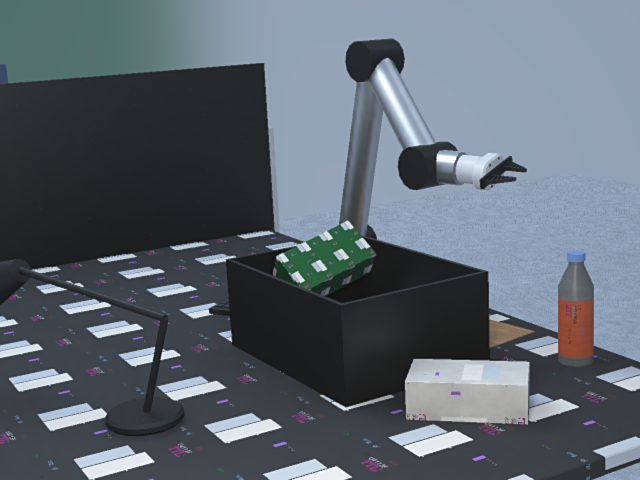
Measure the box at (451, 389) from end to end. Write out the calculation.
Actual span ≈ 18.5 cm
Endpoints: (405, 388), (529, 393)
Span in the image = √((529 − 405)² + (393 − 388)²) = 124 px
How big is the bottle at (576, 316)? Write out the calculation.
Actual span ≈ 19.8 cm
Endpoints: (576, 251), (576, 365)
Span in the image = 365 − 251 = 114 px
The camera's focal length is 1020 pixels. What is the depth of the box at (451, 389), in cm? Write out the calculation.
Depth = focal length × actual span ÷ span in the image = 1020 × 18.5 ÷ 124 = 152.2 cm
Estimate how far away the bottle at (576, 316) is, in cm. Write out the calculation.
Depth = focal length × actual span ÷ span in the image = 1020 × 19.8 ÷ 114 = 177.2 cm
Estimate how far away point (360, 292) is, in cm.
207.9
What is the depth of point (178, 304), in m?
2.244
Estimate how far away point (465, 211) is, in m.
6.746
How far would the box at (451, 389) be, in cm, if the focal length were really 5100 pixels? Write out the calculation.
Depth = focal length × actual span ÷ span in the image = 5100 × 18.5 ÷ 124 = 760.9 cm
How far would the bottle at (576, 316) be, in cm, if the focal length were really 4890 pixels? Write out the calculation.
Depth = focal length × actual span ÷ span in the image = 4890 × 19.8 ÷ 114 = 849.3 cm
